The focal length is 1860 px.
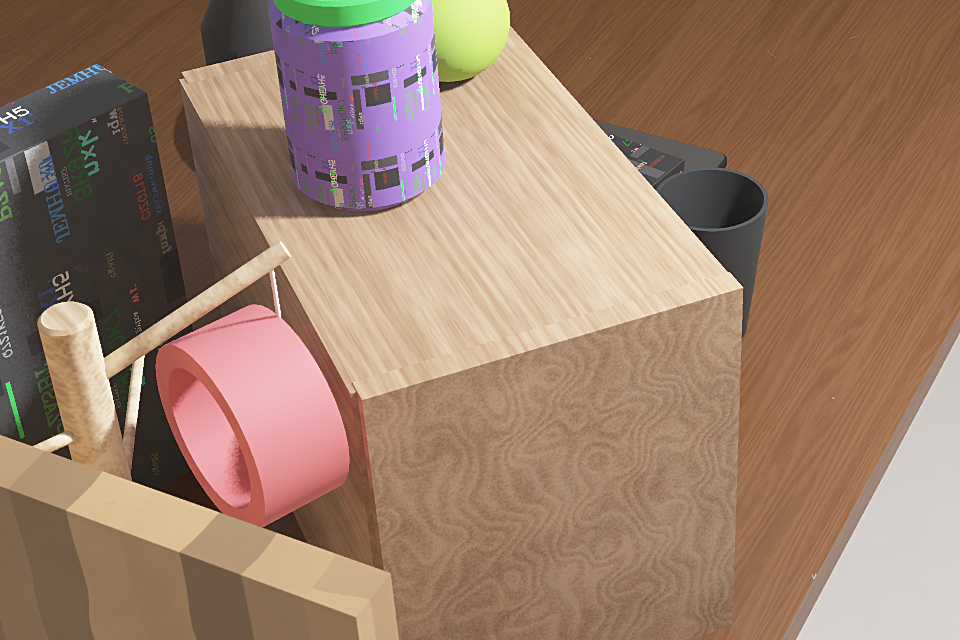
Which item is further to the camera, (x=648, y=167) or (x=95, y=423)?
(x=648, y=167)

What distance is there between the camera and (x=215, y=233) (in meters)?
1.186

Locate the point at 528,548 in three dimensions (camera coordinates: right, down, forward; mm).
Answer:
(26, 122, 996)

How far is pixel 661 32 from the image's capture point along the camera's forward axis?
166.8cm

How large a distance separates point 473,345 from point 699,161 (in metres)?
0.602

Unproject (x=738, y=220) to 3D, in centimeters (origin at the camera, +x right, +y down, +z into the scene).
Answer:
(18.0, -6.9, 129.9)

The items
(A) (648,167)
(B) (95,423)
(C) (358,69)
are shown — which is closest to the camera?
(B) (95,423)

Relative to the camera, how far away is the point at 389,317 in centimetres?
94.7

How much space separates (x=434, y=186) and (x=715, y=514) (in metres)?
0.241

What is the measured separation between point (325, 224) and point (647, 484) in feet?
0.737

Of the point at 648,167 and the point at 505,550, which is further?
the point at 648,167

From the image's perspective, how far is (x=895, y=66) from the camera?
1.597 m

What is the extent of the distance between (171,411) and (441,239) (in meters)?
0.173

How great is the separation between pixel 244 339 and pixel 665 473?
25.5cm

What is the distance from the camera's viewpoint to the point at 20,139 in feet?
3.424

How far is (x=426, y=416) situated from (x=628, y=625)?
0.733 feet

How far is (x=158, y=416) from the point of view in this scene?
1194 mm

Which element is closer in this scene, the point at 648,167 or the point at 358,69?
the point at 358,69

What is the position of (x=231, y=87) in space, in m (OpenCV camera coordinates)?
(-0.152, -0.142, 1.142)

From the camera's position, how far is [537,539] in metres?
0.995

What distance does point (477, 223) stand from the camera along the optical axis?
1.009m

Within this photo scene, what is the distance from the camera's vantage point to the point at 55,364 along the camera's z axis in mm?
859

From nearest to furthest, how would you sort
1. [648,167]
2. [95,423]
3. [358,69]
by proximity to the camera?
[95,423]
[358,69]
[648,167]
